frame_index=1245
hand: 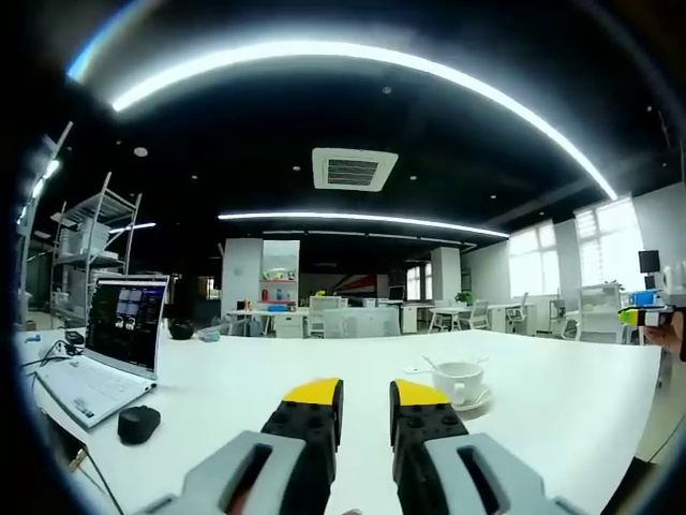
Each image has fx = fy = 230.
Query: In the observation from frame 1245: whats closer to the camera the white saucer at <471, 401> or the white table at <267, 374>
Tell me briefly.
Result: Should be the white saucer.
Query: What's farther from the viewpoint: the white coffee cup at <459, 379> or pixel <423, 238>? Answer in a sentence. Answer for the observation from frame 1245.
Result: I'd go with pixel <423, 238>.
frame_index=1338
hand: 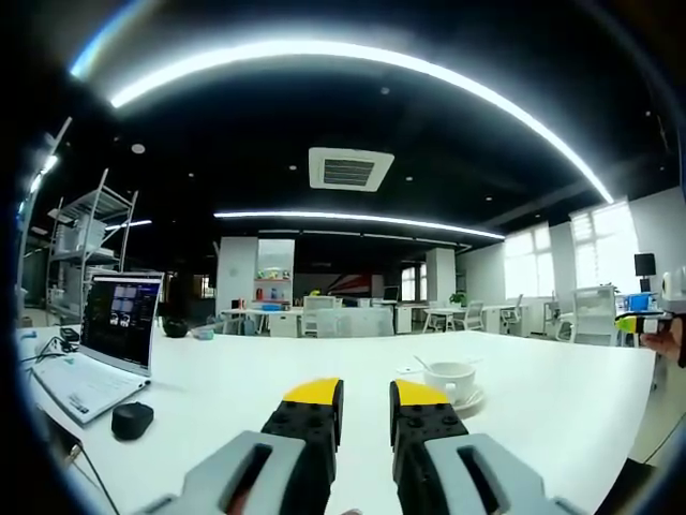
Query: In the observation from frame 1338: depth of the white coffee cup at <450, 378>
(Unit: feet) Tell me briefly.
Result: Estimated at 1.1 ft.
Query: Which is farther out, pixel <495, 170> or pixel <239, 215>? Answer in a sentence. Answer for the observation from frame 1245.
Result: Pixel <239, 215> sits farther back.
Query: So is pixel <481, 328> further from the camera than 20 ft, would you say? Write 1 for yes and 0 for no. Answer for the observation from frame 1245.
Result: 0
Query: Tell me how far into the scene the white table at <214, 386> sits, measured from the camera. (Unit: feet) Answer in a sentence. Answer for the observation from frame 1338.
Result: I'd estimate 1.3 ft.
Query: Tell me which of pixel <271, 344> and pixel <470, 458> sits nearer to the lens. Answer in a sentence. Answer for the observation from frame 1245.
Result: Pixel <470, 458> is in front.
